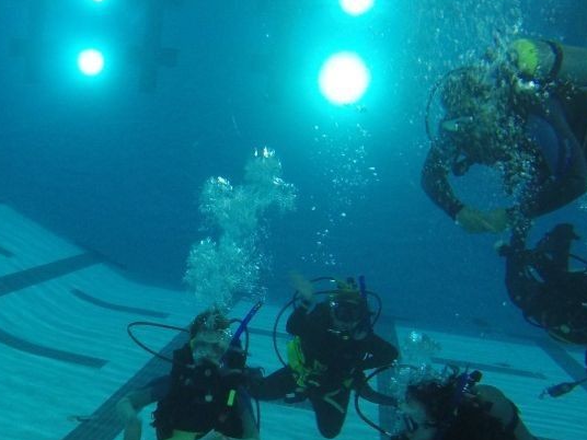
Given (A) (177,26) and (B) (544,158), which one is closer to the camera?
(B) (544,158)

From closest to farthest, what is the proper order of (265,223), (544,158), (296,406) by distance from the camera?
(544,158) < (296,406) < (265,223)

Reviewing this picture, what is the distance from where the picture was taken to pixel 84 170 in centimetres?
1943

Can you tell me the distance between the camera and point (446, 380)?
12.4 feet

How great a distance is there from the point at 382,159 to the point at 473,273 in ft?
13.5

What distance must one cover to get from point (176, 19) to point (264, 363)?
12701 millimetres

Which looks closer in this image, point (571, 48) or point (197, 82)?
point (571, 48)

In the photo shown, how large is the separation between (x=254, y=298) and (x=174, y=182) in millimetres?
4381

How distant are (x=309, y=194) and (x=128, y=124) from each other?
595cm

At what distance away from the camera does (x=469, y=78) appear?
544 centimetres

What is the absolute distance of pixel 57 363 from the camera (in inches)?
337

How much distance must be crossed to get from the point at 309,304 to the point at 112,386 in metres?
3.22

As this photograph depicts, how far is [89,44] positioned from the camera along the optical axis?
64.6 ft

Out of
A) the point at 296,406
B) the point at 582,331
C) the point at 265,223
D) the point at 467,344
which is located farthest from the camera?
the point at 265,223

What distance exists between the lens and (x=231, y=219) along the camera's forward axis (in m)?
19.3

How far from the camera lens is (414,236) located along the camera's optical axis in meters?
19.4

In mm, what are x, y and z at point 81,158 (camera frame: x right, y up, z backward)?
(-6700, 1976, -19494)

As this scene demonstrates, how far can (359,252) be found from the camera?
1934 centimetres

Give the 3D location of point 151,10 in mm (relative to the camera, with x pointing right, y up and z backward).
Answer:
(-4231, 6007, -18958)

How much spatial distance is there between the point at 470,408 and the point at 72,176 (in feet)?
58.4

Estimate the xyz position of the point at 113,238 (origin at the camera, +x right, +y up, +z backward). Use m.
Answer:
(-5.59, -0.53, -19.03)

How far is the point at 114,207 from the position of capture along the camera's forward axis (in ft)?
63.0

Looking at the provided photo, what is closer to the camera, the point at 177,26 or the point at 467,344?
the point at 467,344
